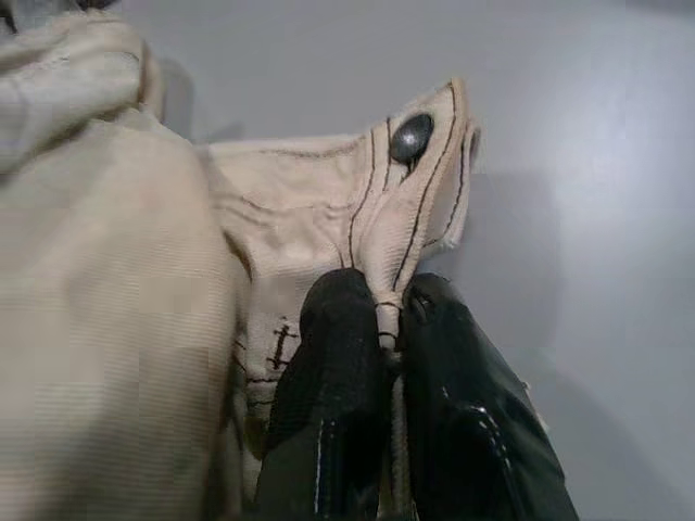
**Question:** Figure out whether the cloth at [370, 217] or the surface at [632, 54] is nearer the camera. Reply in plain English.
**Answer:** The cloth at [370, 217] is closest.

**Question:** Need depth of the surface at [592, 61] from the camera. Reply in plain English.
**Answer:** Its depth is about 7.0 inches.

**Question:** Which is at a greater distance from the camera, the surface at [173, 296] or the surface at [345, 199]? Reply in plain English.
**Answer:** The farther one is the surface at [345, 199].

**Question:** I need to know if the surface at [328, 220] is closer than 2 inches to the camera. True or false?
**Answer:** False.

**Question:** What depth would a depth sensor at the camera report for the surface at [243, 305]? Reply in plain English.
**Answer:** Its depth is about 4.3 inches.

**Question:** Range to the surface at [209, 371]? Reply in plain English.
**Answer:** Somewhere near 3.6 inches.

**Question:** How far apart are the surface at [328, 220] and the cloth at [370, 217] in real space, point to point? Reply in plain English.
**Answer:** 0.7 inches

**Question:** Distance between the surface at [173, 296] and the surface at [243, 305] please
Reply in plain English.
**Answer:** Around 0.7 inches.

